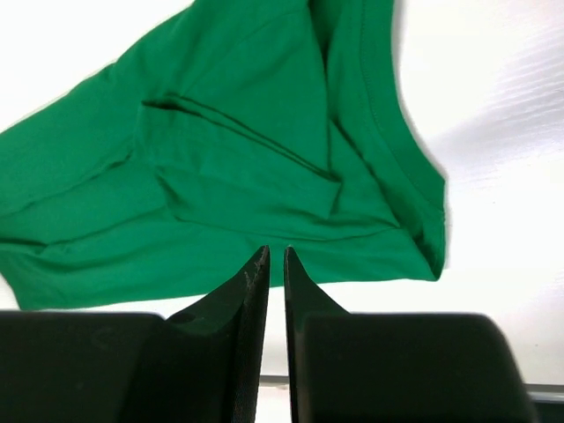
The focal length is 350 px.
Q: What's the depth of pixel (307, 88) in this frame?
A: Pixel (307, 88) sits about 23.8cm away.
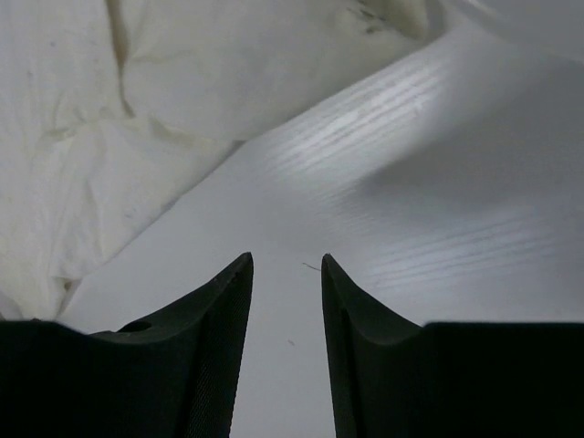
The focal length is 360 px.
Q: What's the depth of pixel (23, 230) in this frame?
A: Pixel (23, 230) sits about 41.9cm away.
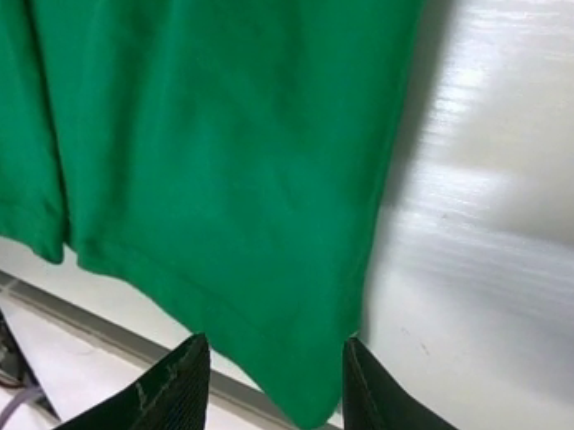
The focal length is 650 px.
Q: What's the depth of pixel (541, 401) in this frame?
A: Pixel (541, 401) sits about 17.3cm away.
